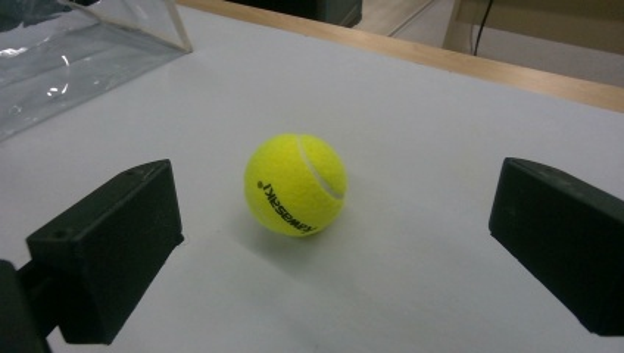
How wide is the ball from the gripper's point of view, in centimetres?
6.1 centimetres
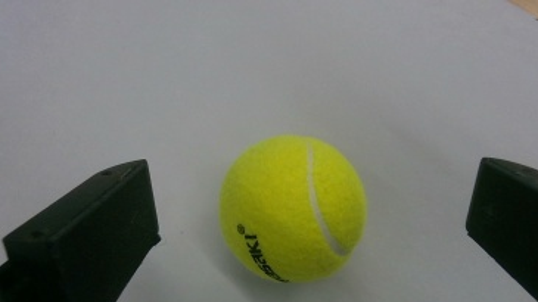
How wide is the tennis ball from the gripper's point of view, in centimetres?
6.1 centimetres
